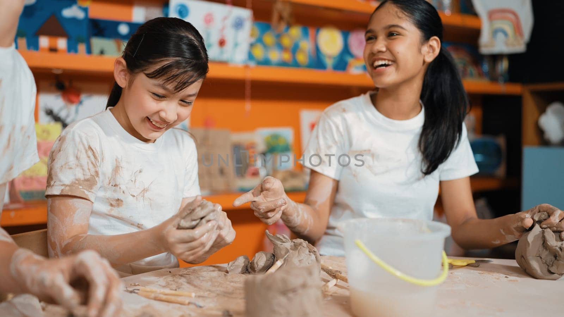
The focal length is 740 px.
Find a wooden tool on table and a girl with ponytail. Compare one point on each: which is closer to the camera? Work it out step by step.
Wooden tool on table: pixel (165, 295), depth: about 132.9 cm
Girl with ponytail: pixel (136, 162), depth: about 163.9 cm
Comparison: 132.9 < 163.9
Closer: wooden tool on table
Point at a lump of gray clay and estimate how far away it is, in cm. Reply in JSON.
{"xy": [284, 292], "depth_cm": 117.7}
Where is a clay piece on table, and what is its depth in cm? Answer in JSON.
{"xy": [294, 251], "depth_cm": 147.4}
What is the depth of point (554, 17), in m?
2.984
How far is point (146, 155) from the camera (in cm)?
166.3
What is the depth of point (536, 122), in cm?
308.4
